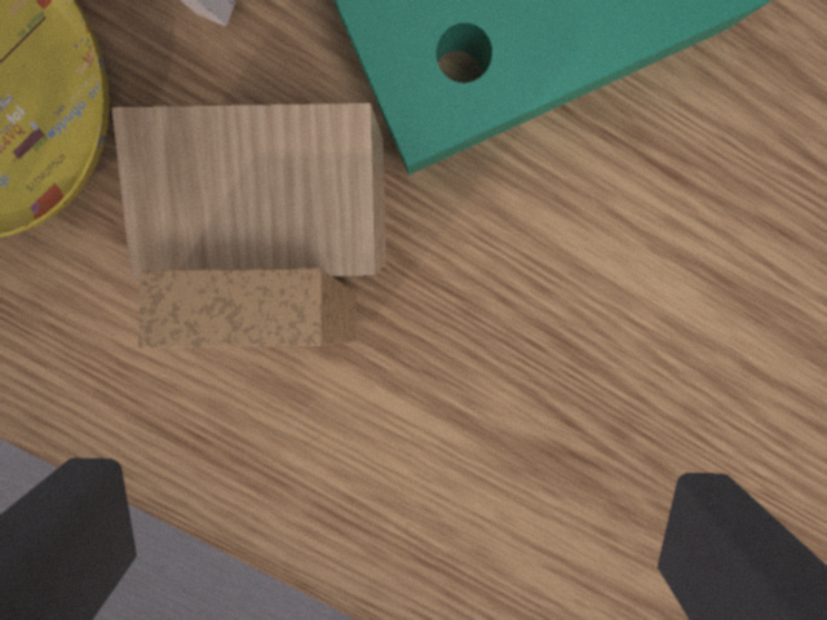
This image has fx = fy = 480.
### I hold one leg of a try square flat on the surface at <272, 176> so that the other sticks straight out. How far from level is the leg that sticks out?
90°

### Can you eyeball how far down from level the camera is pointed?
81°

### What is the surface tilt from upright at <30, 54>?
90°

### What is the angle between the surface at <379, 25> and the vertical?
90°

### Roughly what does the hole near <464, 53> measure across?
0.024 metres

